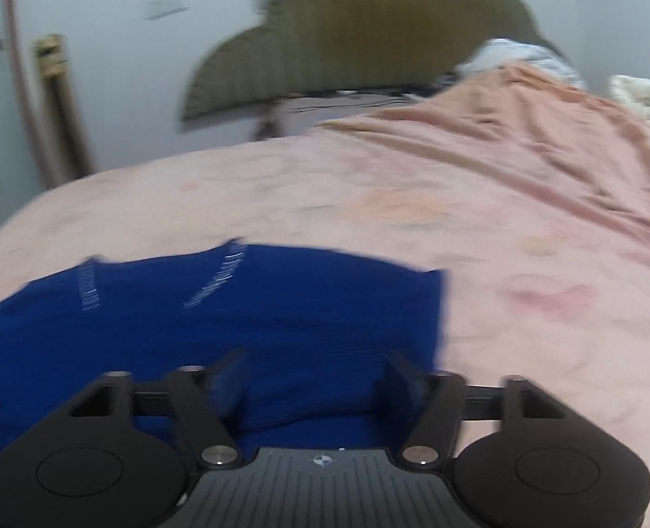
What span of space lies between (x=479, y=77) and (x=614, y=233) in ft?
1.618

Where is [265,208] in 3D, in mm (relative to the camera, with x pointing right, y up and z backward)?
(-65, 62, -372)

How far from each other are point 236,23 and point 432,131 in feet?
3.644

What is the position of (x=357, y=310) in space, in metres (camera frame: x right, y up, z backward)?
(0.021, -0.030, -0.217)

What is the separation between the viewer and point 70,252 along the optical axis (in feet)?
1.151

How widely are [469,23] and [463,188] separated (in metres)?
1.427

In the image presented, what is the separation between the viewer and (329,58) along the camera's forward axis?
1.218m

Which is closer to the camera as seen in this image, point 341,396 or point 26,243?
point 341,396

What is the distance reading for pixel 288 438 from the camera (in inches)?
5.96

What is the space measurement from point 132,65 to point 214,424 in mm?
1512

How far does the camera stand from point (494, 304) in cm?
21.6

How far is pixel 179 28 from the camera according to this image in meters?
1.041

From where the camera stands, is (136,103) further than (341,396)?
Yes

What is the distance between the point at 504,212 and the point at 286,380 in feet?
0.863

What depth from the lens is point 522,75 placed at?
0.519 m

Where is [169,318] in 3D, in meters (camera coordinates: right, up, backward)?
(-0.114, -0.039, -0.232)

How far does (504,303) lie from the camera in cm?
21.4

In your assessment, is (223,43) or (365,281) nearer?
(365,281)

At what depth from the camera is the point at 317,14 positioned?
1.098 metres

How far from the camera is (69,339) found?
218 mm

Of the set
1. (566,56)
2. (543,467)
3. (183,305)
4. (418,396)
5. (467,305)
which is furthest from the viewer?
(566,56)

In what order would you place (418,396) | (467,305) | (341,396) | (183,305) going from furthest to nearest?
(183,305)
(467,305)
(341,396)
(418,396)

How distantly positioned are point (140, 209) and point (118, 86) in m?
1.117
